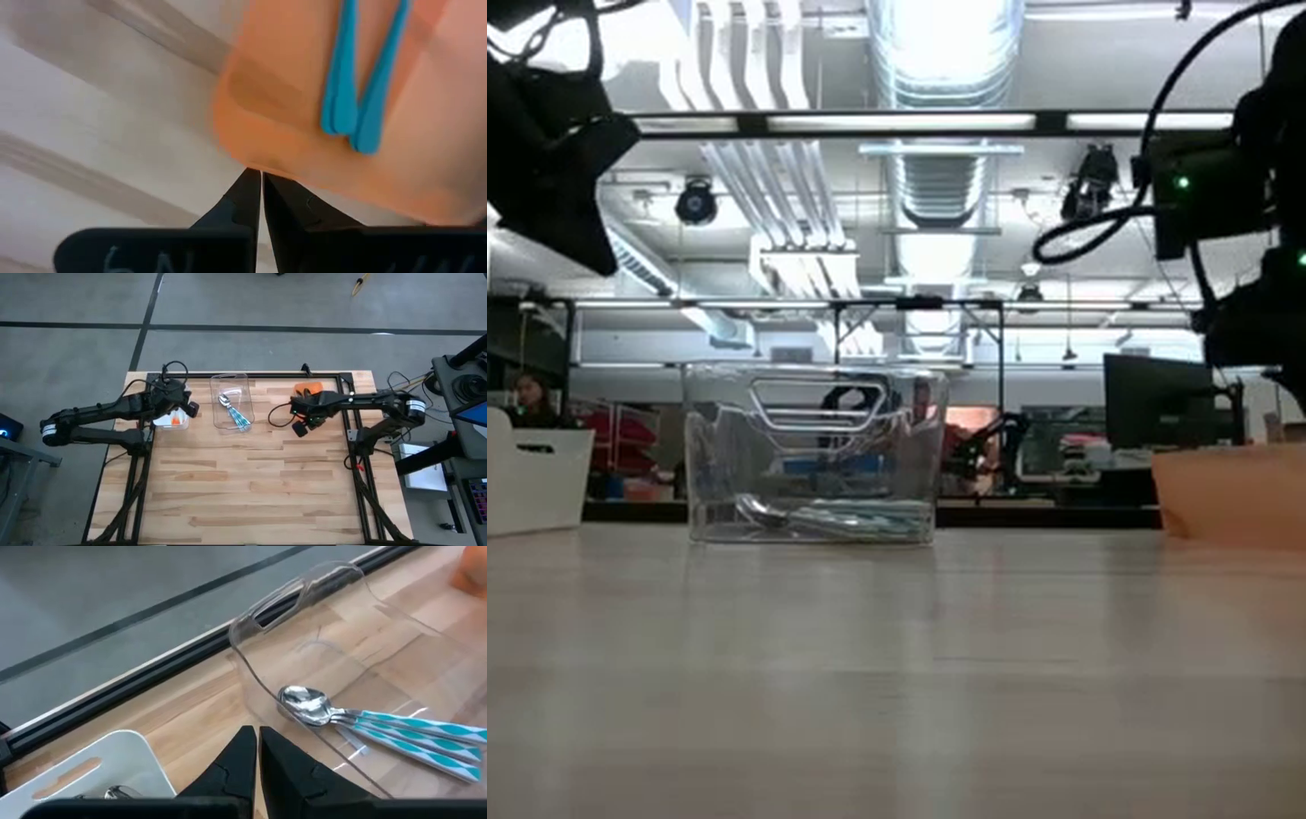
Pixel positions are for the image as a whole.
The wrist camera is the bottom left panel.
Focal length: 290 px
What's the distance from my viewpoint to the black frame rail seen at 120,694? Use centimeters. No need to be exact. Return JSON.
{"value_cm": 33}
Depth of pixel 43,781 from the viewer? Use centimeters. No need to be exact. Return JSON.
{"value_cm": 22}
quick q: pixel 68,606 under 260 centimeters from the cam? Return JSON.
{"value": true}
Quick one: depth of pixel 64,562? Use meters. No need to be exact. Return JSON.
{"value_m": 1.95}
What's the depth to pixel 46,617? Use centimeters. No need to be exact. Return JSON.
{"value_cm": 165}
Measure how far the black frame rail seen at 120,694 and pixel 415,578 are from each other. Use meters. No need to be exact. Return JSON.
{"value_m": 0.46}
